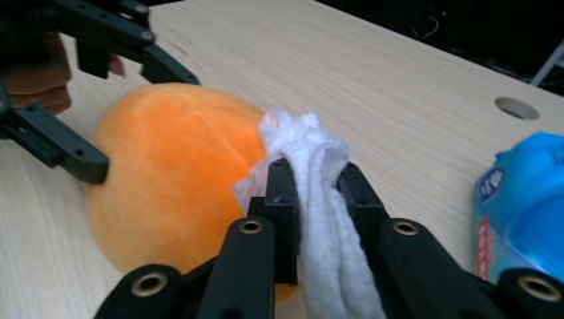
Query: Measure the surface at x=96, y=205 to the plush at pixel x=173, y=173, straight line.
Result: 60 mm.
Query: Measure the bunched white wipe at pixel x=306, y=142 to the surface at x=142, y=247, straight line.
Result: 69 mm.
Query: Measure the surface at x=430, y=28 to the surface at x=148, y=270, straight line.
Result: 1974 mm.
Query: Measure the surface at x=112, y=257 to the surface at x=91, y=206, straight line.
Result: 32 mm.
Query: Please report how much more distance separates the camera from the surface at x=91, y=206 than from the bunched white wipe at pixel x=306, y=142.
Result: 35 mm.
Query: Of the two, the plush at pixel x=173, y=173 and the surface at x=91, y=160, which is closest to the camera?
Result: The plush at pixel x=173, y=173.
